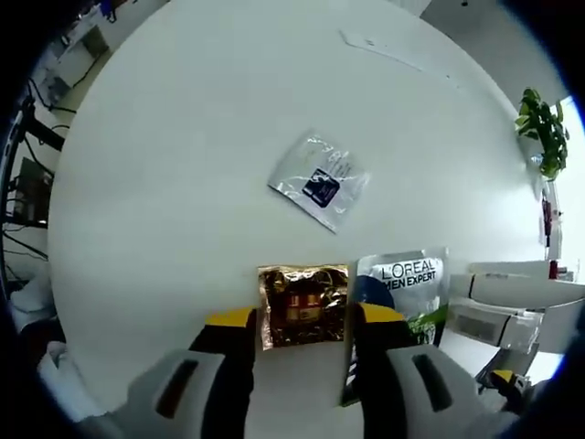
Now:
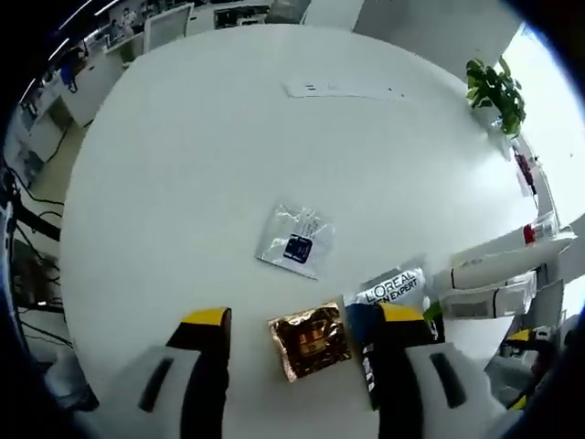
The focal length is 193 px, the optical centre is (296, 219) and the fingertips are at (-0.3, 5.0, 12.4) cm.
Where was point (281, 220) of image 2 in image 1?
[311, 148]
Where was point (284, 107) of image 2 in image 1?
[337, 49]
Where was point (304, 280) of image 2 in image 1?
[319, 228]
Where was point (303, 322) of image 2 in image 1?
[301, 279]
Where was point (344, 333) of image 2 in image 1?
[345, 308]
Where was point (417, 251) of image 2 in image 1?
[440, 243]
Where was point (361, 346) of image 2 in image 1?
[353, 332]
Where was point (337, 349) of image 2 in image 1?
[331, 326]
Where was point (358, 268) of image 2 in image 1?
[380, 236]
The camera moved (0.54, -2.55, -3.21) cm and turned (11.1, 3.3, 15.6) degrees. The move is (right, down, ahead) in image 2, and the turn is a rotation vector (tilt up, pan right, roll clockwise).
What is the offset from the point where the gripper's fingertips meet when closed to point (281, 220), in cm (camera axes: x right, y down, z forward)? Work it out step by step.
Same point in image 1: (311, 148)
Lens distortion: too large to triangulate
Depth by eye: about 18.4 cm
Right of the camera = (x - centre x) * depth / focal length = (281 - 296) * 18.4 / 193 = -1.4 cm
Down from the camera = (y - centre y) * depth / focal length = (220 - 219) * 18.4 / 193 = 0.1 cm
Offset = (right, down, depth) - fingertips = (-1.4, 0.1, 18.4) - (-0.3, 5.0, 12.4) = (-1.1, -4.9, 6.0) cm
Would closing now pinch that exact spot? no
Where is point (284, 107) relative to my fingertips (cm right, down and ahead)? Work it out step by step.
Same point in image 1: (337, 49)
Lens distortion: too large to triangulate
Depth by eye: about 24.3 cm
Right of the camera: about -1.6 cm
Down from the camera: about -16.0 cm
Offset = (right, down, depth) - fingertips = (-1.6, -16.0, 24.3) - (-0.3, 5.0, 12.4) = (-1.3, -21.0, 11.9) cm
Would closing now pinch that exact spot? no
